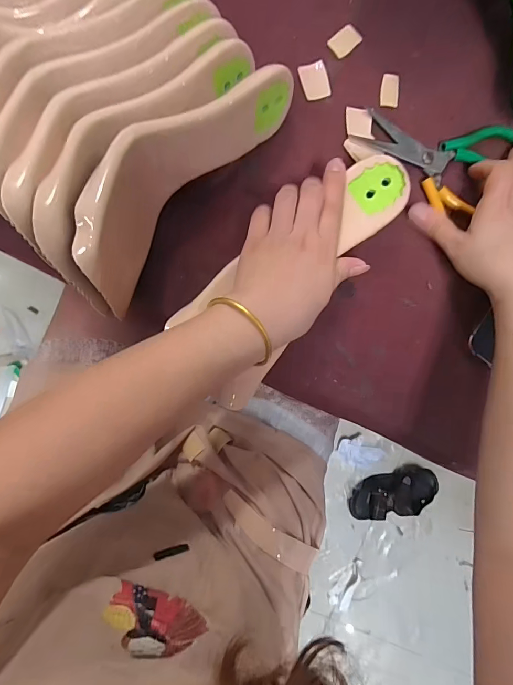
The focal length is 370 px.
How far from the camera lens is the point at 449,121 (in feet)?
1.19

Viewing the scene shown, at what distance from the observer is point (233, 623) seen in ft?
0.98

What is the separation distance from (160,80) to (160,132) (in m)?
0.05

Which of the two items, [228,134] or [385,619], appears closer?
[228,134]

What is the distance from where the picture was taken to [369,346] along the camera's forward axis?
35.3 cm

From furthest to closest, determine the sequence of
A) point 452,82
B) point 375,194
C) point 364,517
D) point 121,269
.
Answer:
point 364,517
point 452,82
point 375,194
point 121,269

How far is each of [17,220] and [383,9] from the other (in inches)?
14.85

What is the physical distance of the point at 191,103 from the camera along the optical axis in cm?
28.2

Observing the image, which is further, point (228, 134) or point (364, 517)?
point (364, 517)

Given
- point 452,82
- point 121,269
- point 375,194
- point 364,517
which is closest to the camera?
point 121,269

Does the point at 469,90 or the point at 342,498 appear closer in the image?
the point at 469,90

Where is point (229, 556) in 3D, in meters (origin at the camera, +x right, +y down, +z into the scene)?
(-0.025, 0.196, 0.343)

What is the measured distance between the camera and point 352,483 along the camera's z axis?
1.06 metres

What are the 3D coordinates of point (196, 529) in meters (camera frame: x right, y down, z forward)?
(-0.058, 0.179, 0.357)

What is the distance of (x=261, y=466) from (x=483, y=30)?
1.615 feet

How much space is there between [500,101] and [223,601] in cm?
52.6

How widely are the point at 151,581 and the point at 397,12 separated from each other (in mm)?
543

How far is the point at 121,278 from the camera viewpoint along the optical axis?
11.08 inches

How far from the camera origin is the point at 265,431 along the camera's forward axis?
0.40m

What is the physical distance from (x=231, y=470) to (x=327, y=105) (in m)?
0.37

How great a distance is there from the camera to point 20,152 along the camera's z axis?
0.23 metres

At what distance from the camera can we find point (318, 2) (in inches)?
13.43

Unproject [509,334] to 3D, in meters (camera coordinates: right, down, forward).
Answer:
(0.197, -0.006, 0.291)
